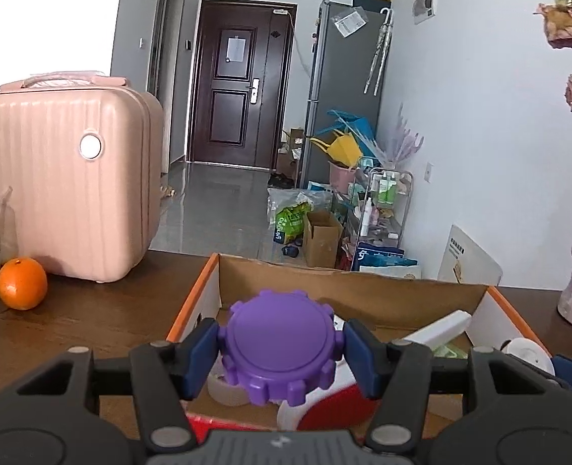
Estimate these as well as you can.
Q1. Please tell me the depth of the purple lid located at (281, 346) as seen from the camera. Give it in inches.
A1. 5.5 in

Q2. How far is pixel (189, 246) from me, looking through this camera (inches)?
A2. 97.2 in

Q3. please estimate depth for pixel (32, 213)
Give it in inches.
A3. 15.0 in

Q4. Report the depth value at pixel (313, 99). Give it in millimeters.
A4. 2874 mm

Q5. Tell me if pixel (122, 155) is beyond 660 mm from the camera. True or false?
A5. false

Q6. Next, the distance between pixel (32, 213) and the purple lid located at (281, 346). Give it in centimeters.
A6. 39.6 cm

